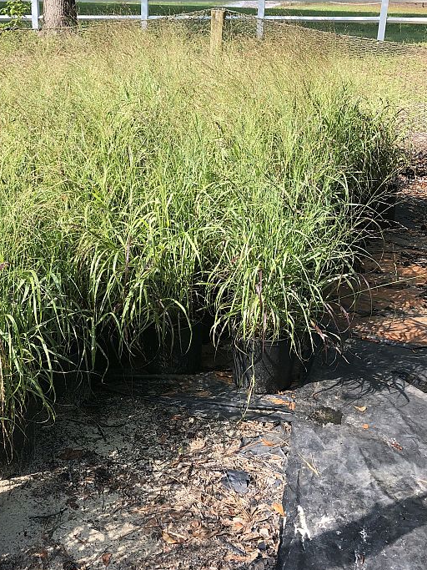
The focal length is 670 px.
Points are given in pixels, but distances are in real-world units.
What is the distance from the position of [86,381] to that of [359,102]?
331cm

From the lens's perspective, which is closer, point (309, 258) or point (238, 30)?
point (309, 258)

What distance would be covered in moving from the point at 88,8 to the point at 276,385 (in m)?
19.7

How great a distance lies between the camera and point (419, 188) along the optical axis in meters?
6.26

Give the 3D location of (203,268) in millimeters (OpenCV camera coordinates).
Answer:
(-48, -76, 3059)

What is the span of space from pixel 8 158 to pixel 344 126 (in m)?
2.24

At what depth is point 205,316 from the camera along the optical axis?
128 inches

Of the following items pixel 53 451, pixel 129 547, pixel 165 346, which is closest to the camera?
pixel 129 547

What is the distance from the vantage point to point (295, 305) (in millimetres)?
2909

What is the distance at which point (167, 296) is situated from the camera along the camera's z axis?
9.44 feet

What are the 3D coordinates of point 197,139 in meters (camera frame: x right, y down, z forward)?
(-0.09, -0.80, 3.71)

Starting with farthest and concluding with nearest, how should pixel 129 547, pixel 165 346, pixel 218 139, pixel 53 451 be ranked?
pixel 218 139 → pixel 165 346 → pixel 53 451 → pixel 129 547

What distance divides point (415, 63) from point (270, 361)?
627 cm

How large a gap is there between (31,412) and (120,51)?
422 cm

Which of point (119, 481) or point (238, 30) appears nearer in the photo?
point (119, 481)

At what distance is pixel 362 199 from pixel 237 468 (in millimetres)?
2813

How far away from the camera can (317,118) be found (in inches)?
171

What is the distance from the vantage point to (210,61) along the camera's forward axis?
5.45m

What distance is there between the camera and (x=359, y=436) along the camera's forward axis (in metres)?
2.64

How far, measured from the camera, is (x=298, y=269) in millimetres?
2854

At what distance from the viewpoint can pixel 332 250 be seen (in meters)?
2.92

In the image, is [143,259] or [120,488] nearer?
[120,488]

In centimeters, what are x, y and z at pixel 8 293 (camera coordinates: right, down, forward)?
(-72, 3, 235)
